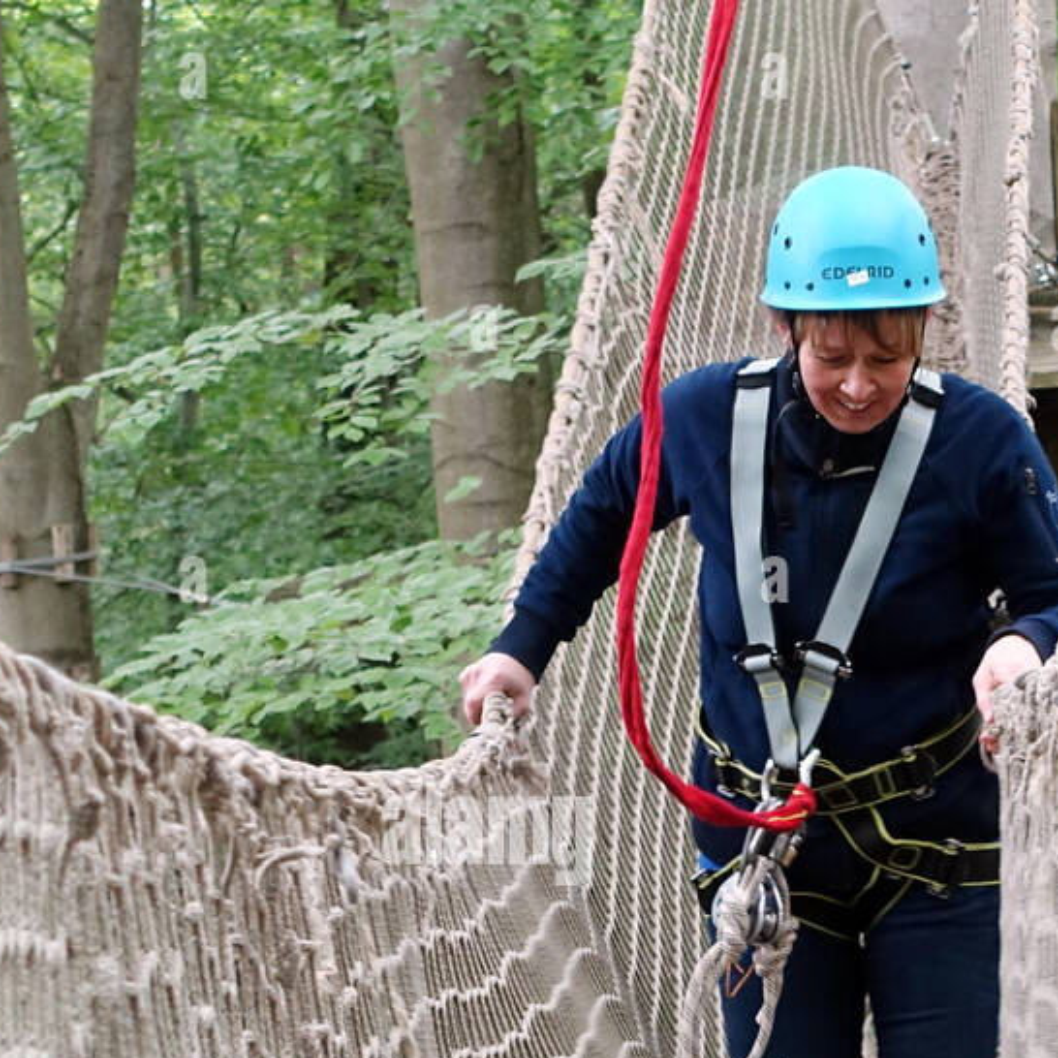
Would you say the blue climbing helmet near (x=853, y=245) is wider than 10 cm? Yes
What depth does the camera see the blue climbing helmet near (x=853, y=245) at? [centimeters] It's 486.5 cm away.
